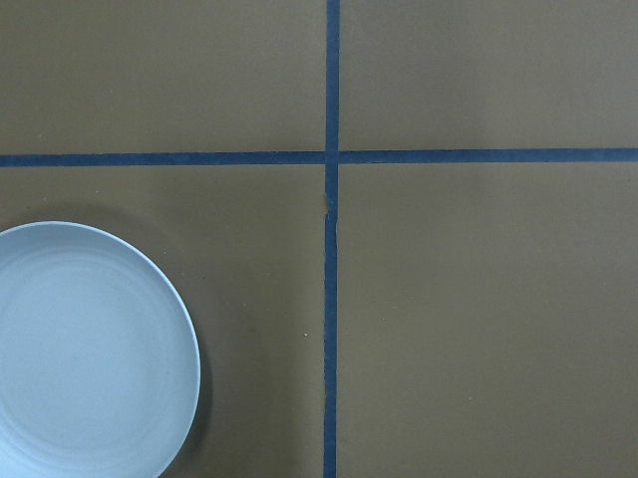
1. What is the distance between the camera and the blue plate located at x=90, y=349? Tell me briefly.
Along the camera's viewing axis, the blue plate located at x=90, y=349 is 380 millimeters out.
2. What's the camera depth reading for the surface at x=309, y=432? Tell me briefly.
In camera coordinates, the surface at x=309, y=432 has a depth of 372 millimeters.
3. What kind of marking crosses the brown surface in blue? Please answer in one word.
Lines
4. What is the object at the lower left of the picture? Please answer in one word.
Plate
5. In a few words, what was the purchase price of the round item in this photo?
The photo cannot tell.
